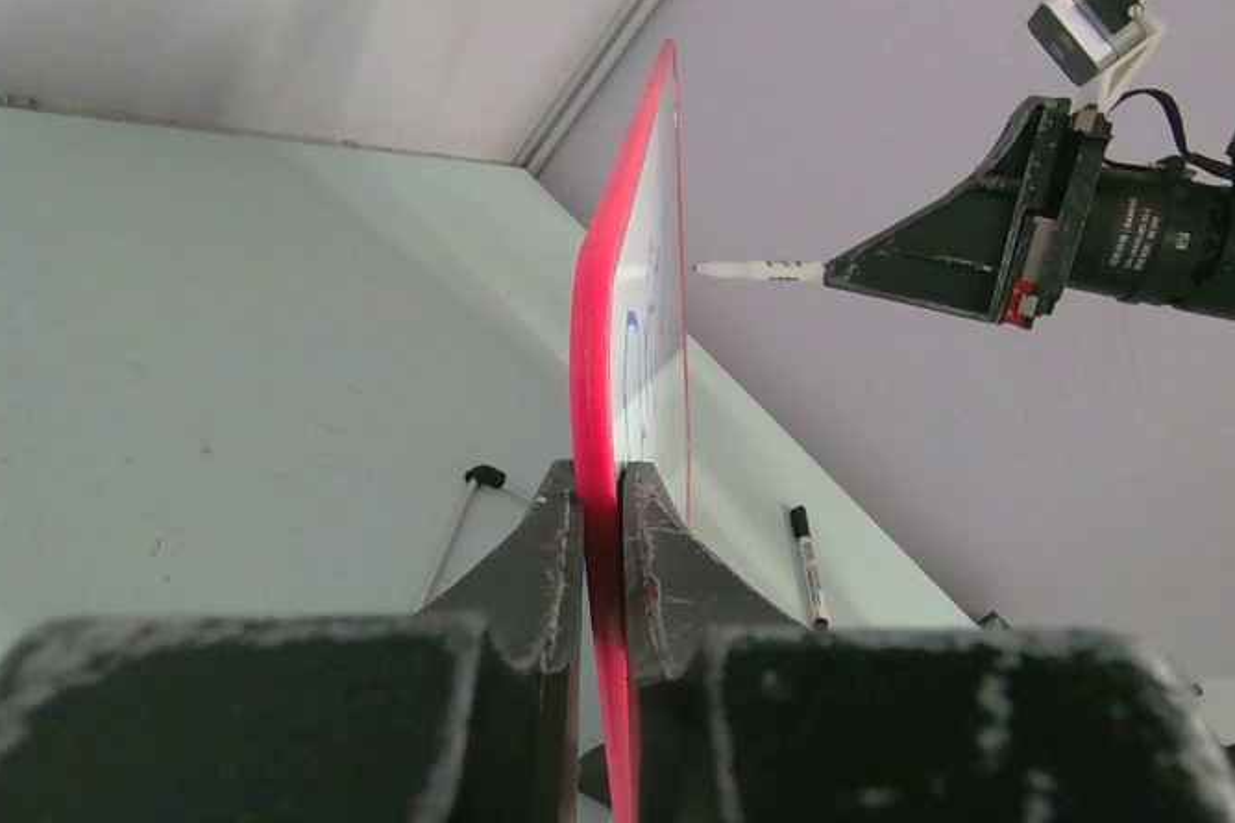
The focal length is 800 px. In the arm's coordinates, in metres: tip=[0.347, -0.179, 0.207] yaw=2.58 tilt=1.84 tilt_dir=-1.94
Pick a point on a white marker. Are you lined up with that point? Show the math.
White marker: at (801, 269)
Going straight down, the gripper lands: below the image
Gap right in the image ≈ 0.115 m
Gap up in the image ≈ 0.254 m
Image right, in the arm's axes = (cos(yaw), sin(yaw)) = (cos(2.58), sin(2.58)) = (-0.846, 0.533)
Image up, in the arm's axes = (-sin(yaw), cos(yaw)) = (-0.533, -0.846)
Move = gap right × image right + gap up × image up = 0.115 × (-0.846, 0.533) + 0.254 × (-0.533, -0.846) = (-0.233, -0.154) m
Goal = tip + move = (0.347, -0.179) + (-0.233, -0.154) = (0.114, -0.333) m
Length of the move = √((-0.233)² + (-0.154)²) = 0.279 m
Lined up (within 0.02 m)? 0.279 ≥ 0.02, so no
